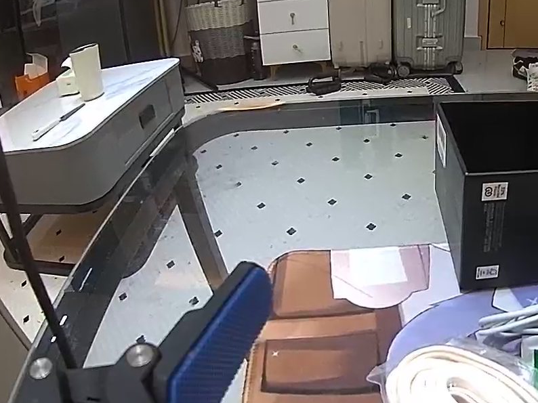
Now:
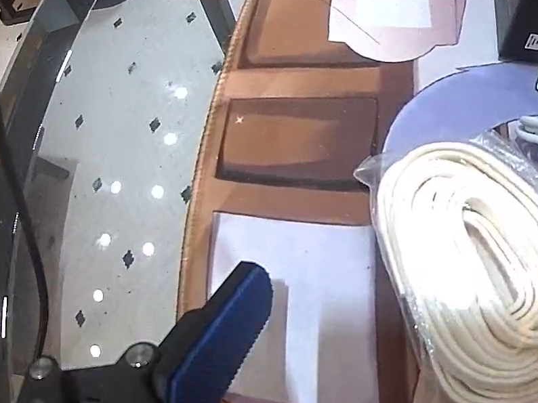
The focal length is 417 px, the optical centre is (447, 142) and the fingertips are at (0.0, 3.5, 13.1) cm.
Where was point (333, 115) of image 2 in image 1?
[344, 346]
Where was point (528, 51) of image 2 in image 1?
[479, 281]
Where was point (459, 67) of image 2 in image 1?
[432, 303]
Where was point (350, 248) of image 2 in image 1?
out of view
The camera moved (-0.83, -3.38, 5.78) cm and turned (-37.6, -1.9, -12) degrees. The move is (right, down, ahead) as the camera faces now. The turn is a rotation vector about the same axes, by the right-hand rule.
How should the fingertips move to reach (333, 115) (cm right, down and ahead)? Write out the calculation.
In image 1: (344, 346)
Lens distortion: too large to triangulate
Depth by eye ≈ 15.1 cm
Right of the camera ≈ -4.3 cm
Down from the camera ≈ -1.0 cm
From the fingertips = (right, down, depth) − fingertips = (-4.3, -1.0, 15.1) − (0.0, 3.5, 13.1) = (-4.3, -4.5, 2.0) cm
Between the fingers? no
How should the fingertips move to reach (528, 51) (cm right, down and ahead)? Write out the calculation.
In image 1: (479, 281)
Lens distortion: too large to triangulate
Depth by eye ≈ 17.0 cm
Right of the camera = (x − centre x) × depth / focal length = (528 − 447) × 17.0 / 417 = 3.3 cm
Down from the camera = (y − centre y) × depth / focal length = (51 − 142) × 17.0 / 417 = -3.7 cm
From the fingertips = (right, down, depth) − fingertips = (3.3, -3.7, 17.0) − (0.0, 3.5, 13.1) = (3.3, -7.2, 3.9) cm
Between the fingers? no
